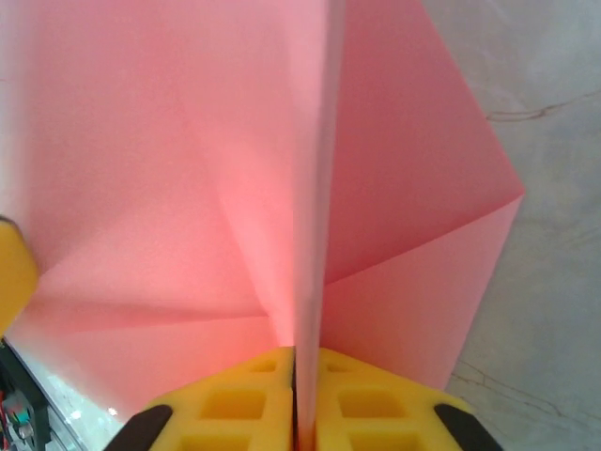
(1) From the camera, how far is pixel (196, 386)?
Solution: ~69 mm
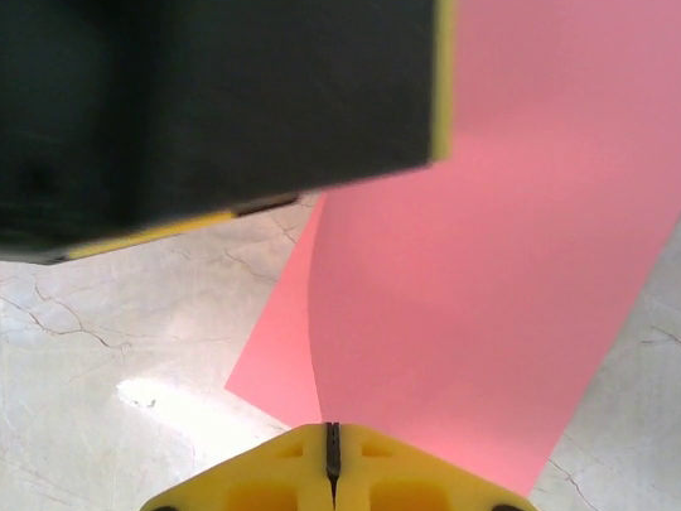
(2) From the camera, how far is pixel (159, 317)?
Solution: ~169 mm
